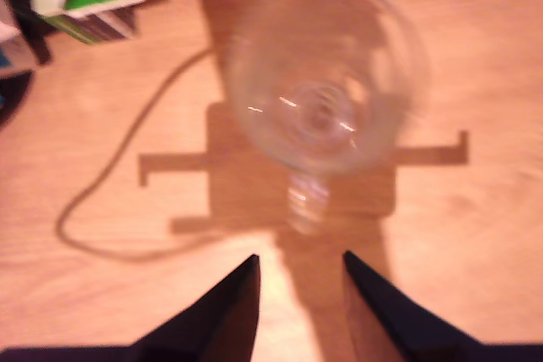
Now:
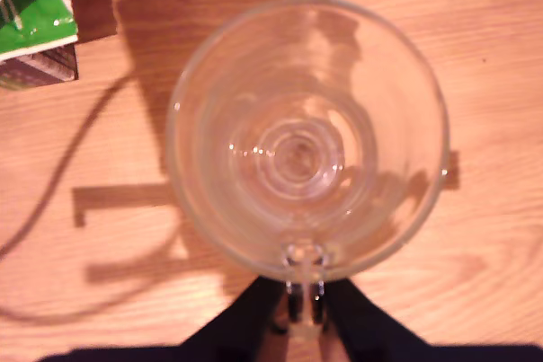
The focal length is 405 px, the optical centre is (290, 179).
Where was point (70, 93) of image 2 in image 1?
[131, 49]
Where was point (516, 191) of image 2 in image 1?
[509, 141]
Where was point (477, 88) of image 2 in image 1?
[477, 48]
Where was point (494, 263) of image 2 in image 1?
[485, 204]
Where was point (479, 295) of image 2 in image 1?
[470, 231]
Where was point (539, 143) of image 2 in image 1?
[533, 98]
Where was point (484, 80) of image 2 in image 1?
[483, 41]
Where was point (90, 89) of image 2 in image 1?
[147, 45]
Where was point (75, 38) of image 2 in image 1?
out of view
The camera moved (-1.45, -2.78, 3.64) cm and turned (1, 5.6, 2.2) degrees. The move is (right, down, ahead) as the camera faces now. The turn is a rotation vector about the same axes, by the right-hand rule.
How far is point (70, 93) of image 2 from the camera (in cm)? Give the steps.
In image 1: (131, 49)
Lens distortion: small
With the camera's turn undone = (131, 49) rotated by (-1, -5.6, -2.2) degrees = (79, 58)
Disparity in y = 58 - 93 = -35 px
Pixels from centre = 58 - 179 = -121 px
Depth = (focal length · move down - pixels from centre · move ahead) / disparity = (405 · (-2.78) - (-121) · 3.64) / (-35) = (-1125.9 - (-440.44)) / (-35) = -685.46 / (-35) = 19.6 cm
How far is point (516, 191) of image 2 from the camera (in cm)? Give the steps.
In image 1: (509, 141)
Lens distortion: small
With the camera's turn undone = (509, 141) rotated by (-1, -5.6, -2.2) degrees = (459, 142)
Disparity in x = 459 - 516 = -57 px
Pixels from centre = 459 - 290 = 169 px
Depth = (focal length · move right - pixels from centre · move ahead) / disparity = (405 · (-1.45) - 169 · 3.64) / (-57) = (-587.25 - 615.16) / (-57) = -1202.41 / (-57) = 21.1 cm
